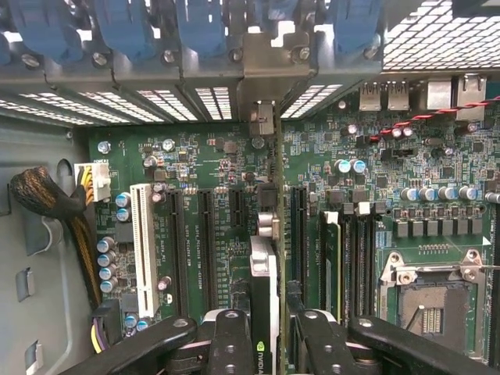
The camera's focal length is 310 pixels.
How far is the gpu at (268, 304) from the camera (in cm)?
12.8
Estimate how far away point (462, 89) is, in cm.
17.5
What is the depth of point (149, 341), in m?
0.090
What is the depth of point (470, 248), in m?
0.214
